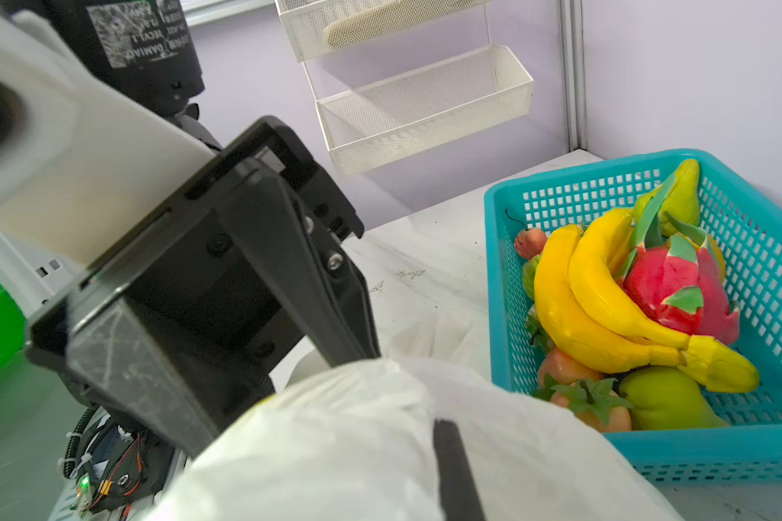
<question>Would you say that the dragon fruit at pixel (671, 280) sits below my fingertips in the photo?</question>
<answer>no</answer>
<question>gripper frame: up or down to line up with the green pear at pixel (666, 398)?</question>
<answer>down</answer>
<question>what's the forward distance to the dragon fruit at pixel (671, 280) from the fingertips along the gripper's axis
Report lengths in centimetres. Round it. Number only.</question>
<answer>21</answer>
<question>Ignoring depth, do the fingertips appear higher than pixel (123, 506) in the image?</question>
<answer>yes</answer>
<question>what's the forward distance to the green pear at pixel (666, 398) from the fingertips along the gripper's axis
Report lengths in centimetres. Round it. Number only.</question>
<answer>13</answer>
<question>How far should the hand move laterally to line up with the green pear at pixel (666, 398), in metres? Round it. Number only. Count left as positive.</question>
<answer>-0.17</answer>
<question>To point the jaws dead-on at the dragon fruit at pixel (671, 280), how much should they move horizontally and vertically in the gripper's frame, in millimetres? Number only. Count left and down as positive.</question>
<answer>[-207, 105]</answer>
